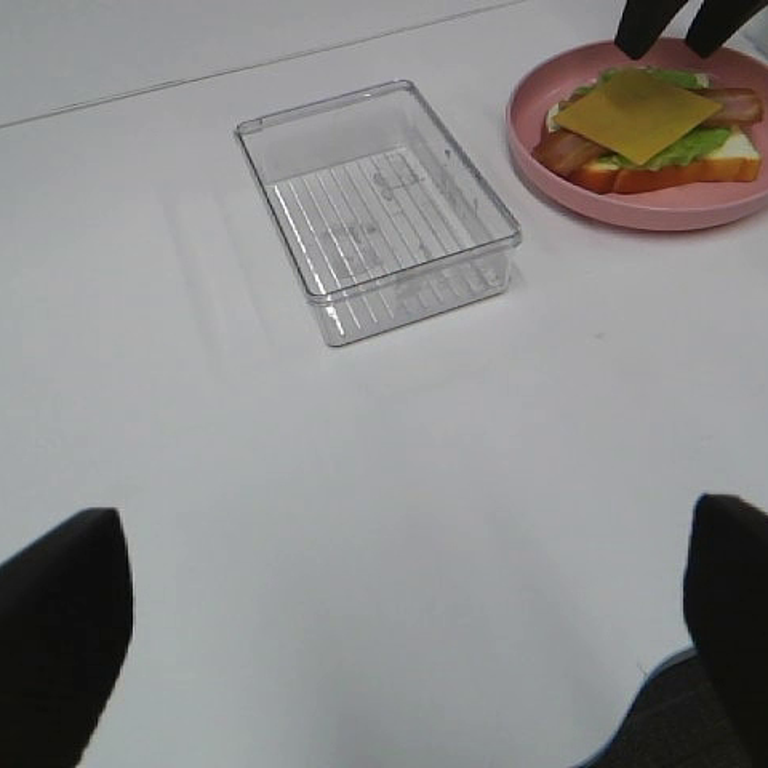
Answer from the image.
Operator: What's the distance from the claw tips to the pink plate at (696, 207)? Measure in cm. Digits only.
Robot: 44
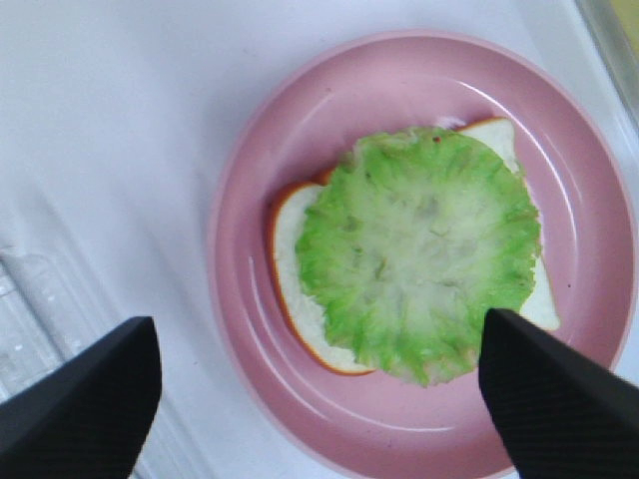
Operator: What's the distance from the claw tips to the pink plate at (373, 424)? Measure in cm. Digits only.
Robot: 14
